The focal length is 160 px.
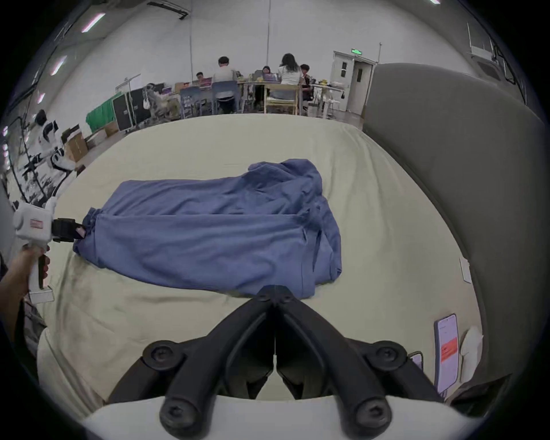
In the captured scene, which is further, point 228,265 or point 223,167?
point 223,167

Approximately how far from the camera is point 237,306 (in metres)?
0.203

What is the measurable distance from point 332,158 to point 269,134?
306 mm

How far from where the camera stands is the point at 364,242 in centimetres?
28.1

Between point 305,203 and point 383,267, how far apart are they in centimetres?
20.0

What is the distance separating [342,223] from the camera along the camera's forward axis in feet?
1.025

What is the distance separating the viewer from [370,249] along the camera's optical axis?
27.1 cm

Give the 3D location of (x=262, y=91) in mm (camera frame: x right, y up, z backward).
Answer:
(-290, 3031, -3071)

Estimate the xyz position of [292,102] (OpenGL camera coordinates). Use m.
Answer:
(0.288, 1.899, -2.186)

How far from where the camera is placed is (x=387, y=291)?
21.4cm

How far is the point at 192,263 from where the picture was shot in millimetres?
233

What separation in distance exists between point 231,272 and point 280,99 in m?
2.776

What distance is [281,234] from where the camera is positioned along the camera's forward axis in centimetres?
27.6

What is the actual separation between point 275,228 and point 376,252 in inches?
7.83

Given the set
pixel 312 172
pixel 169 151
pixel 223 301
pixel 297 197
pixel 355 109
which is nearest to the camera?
pixel 223 301

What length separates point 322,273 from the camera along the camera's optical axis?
23.2 cm

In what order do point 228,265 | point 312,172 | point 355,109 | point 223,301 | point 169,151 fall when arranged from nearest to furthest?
point 223,301, point 228,265, point 312,172, point 169,151, point 355,109

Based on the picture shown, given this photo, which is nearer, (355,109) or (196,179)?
(196,179)

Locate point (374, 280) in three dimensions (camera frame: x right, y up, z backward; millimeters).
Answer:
(167, -102, -229)

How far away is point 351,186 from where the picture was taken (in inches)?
15.74

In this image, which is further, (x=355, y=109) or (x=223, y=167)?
(x=355, y=109)

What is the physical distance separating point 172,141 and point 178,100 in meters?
3.731

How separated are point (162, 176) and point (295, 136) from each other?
540 millimetres
